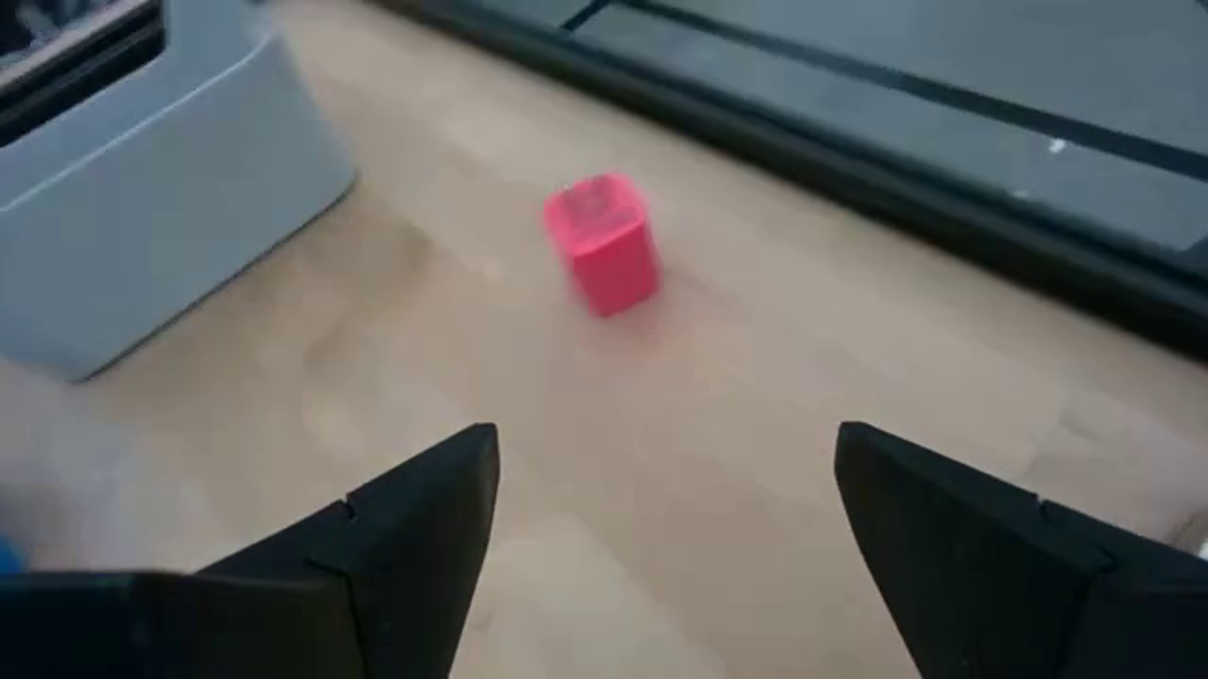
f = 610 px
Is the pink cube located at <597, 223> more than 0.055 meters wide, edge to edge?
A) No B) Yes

A

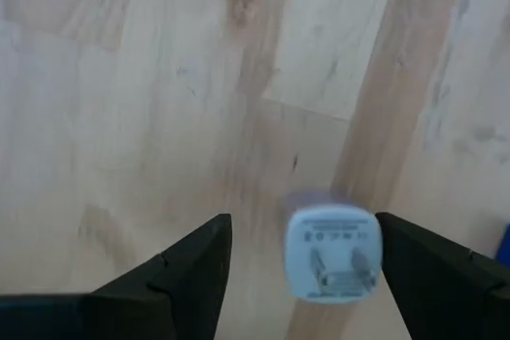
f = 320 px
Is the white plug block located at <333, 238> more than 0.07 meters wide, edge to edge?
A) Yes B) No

B

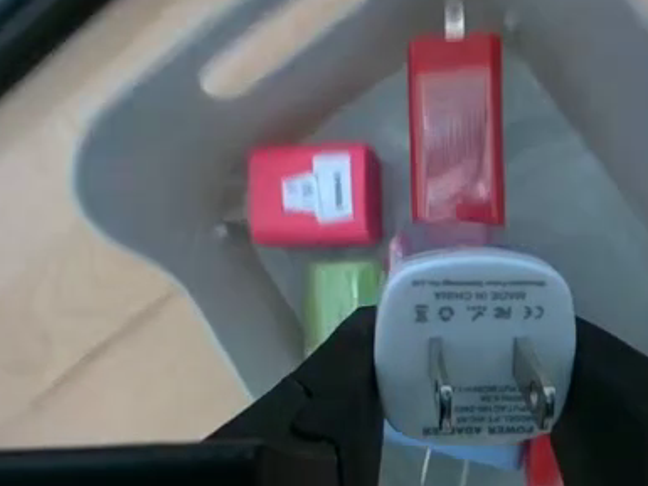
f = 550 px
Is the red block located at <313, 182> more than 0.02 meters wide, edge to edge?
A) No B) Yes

B

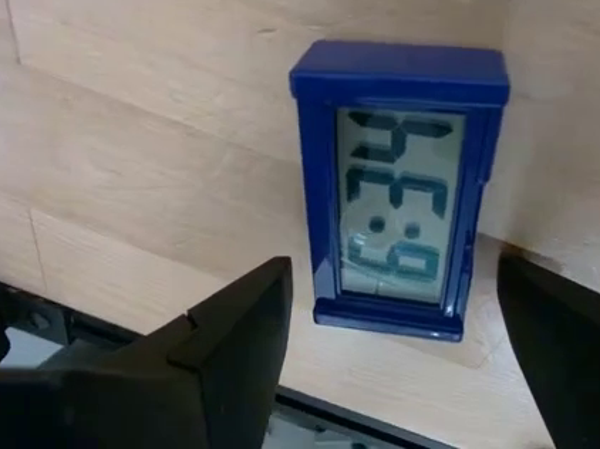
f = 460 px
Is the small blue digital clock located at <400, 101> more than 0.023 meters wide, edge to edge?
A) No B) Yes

B

